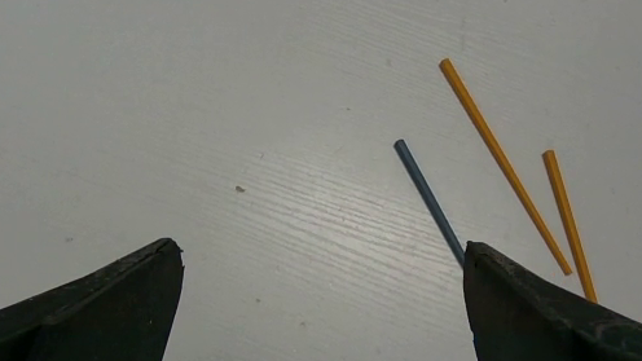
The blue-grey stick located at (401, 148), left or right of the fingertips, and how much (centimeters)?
right by 5.1
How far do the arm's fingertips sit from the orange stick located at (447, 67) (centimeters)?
29.2
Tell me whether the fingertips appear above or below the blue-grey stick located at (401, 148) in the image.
below
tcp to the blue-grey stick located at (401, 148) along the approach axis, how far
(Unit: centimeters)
18.7
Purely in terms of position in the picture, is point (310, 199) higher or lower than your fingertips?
higher
